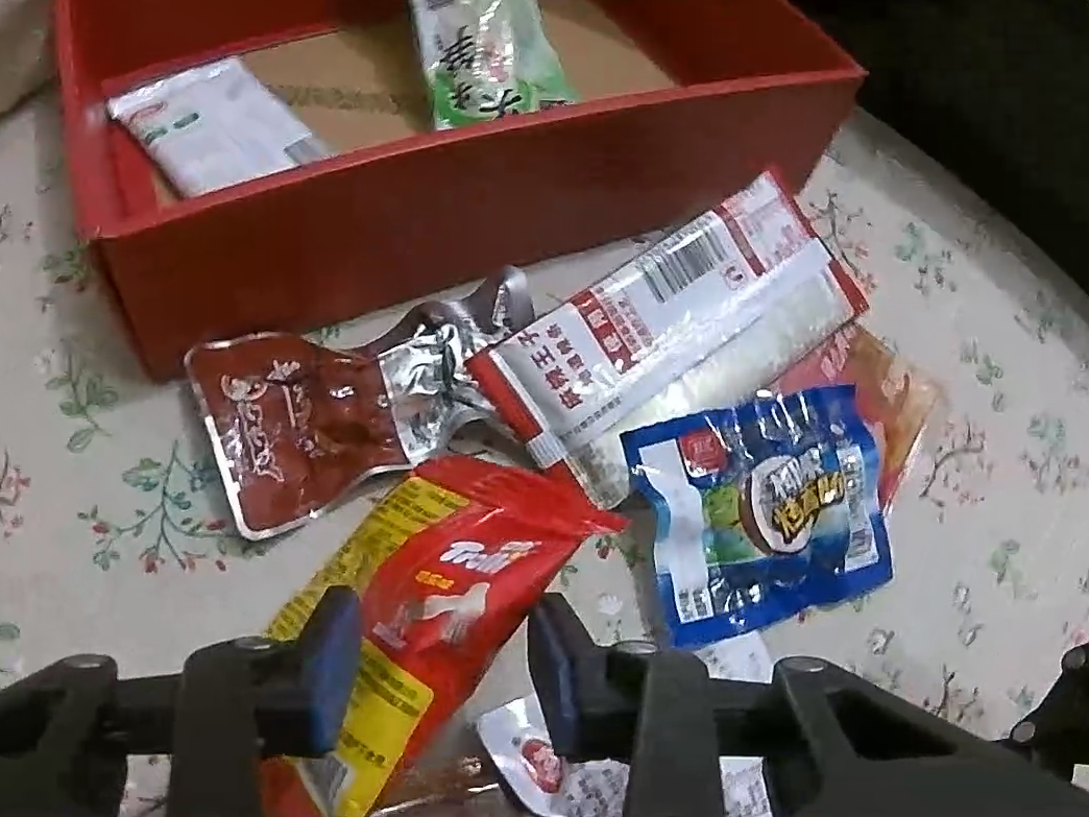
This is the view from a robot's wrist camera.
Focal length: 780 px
**Question:** Quick check: width of the red-and-white snack packet near (735, 294)? Give it in inches.
**Answer:** 2.1 inches

**Question:** Estimate depth: the red box. Give it in inches.
**Answer:** 8.7 inches

**Question:** which is deeper the candy bag near (486, 54) or the red-and-white snack packet near (735, 294)
**Answer:** The candy bag

**Question:** In the actual world, the red-and-white snack packet near (735, 294) is how far from the candy bag near (486, 54)? Give it in inches.
**Answer:** 5.6 inches

